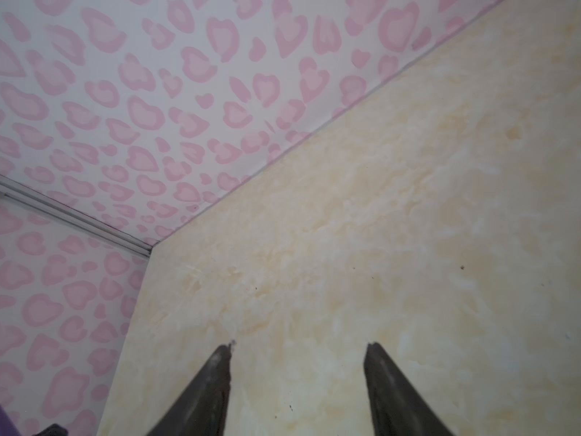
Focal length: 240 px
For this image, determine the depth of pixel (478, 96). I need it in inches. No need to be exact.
Roughly 14 inches from the viewpoint.
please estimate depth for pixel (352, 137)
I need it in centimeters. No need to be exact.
Estimated at 47 centimeters.
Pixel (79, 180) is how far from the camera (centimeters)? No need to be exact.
64 centimeters from the camera.
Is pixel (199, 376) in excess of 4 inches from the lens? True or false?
false
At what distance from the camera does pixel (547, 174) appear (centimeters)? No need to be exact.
It's about 25 centimeters away.
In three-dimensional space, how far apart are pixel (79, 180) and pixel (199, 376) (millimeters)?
Estimated: 773 millimeters.
